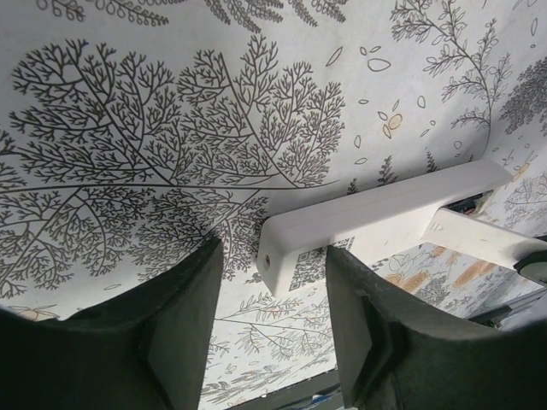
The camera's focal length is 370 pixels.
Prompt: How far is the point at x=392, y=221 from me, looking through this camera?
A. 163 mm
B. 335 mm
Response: A

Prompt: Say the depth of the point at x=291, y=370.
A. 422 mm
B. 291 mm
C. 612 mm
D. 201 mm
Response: B

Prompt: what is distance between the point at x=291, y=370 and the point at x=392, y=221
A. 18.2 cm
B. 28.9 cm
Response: A

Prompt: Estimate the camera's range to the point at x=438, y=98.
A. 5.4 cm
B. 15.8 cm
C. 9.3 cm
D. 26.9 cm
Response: B

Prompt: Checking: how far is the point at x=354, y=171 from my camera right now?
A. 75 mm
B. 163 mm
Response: B

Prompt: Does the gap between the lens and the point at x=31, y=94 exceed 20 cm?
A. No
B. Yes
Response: A

